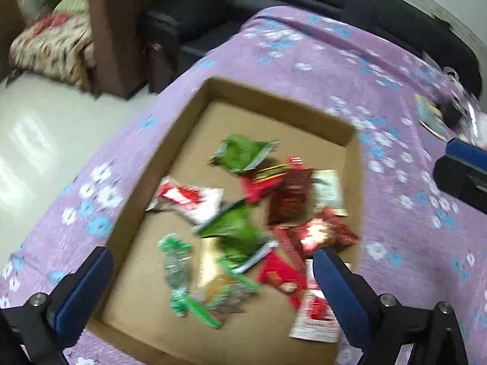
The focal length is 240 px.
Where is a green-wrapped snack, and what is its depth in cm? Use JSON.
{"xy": [237, 153], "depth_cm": 23.7}
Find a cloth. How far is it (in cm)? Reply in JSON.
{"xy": [304, 44], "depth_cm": 38.5}
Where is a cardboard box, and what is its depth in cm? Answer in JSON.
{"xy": [250, 356], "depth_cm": 16.5}
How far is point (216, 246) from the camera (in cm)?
20.3
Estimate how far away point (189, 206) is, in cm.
21.1
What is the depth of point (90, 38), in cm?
113.6
